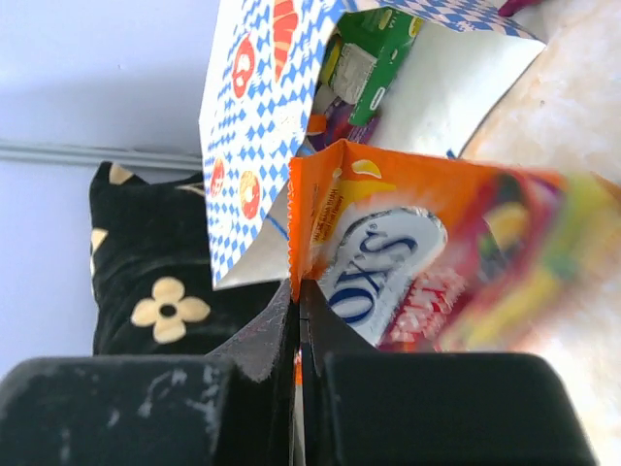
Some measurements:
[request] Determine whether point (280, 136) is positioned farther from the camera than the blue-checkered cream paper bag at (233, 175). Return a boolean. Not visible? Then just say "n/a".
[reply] False
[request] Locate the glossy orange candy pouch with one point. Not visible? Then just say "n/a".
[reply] (417, 257)
